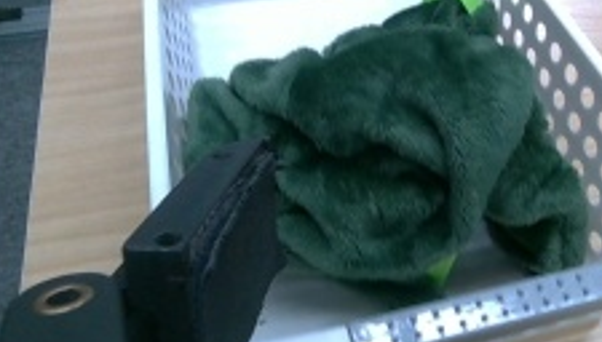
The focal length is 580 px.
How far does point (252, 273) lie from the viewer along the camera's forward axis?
92 millimetres

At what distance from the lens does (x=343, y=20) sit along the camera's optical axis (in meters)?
0.345

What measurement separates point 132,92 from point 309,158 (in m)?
0.150

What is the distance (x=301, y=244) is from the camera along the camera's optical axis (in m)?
0.203

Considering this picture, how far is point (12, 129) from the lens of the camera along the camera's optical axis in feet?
3.676

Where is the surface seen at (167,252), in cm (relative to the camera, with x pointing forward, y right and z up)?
(7.1, -1.5, -0.9)

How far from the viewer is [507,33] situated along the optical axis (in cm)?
27.5

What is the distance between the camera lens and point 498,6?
11.03 inches

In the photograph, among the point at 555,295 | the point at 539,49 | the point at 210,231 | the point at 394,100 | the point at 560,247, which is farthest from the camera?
the point at 539,49

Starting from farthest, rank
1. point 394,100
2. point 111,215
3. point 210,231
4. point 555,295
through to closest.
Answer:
point 111,215 → point 394,100 → point 555,295 → point 210,231

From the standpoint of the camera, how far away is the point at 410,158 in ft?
0.645

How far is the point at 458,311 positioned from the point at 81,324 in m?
0.115

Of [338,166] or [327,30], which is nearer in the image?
[338,166]

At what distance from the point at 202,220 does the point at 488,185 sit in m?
0.134

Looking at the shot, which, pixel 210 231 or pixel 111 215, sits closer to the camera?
pixel 210 231

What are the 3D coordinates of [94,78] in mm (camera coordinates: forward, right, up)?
(325, -106, 49)

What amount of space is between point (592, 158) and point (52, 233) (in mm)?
230

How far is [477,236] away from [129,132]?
0.175 m

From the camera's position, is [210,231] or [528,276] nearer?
[210,231]

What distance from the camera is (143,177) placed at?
0.284 metres

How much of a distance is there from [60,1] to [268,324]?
0.243m

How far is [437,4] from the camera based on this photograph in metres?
0.291

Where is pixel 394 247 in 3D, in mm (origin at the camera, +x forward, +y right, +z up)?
(200, 33, -26)
